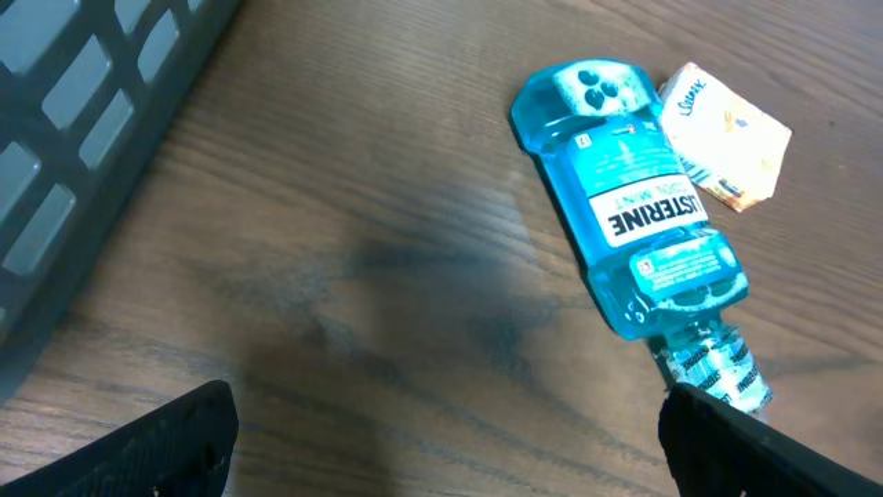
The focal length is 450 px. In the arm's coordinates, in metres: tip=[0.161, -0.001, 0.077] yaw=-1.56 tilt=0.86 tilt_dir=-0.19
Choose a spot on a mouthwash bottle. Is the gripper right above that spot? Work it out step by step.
Mouthwash bottle: pixel (664, 275)
Spot straight below the gripper: (389, 417)
Offset right in the image ≈ 0.107 m
Offset up in the image ≈ 0.056 m
Image right, in the arm's axes = (cos(yaw), sin(yaw)) = (cos(-1.56), sin(-1.56)) = (0.011, -1.000)
Image up, in the arm's axes = (-sin(yaw), cos(yaw)) = (1.000, 0.011)
Move = offset right × image right + offset up × image up = 0.107 × (0.011, -1.000) + 0.056 × (1.000, 0.011) = (0.057, -0.106) m
New position = tip + move = (0.161, -0.001) + (0.057, -0.106) = (0.218, -0.107) m
Distance to move = √(0.057² + (-0.106)²) = 0.120 m
Lined up (within 0.02 m)? 0.120 ≥ 0.02, so no
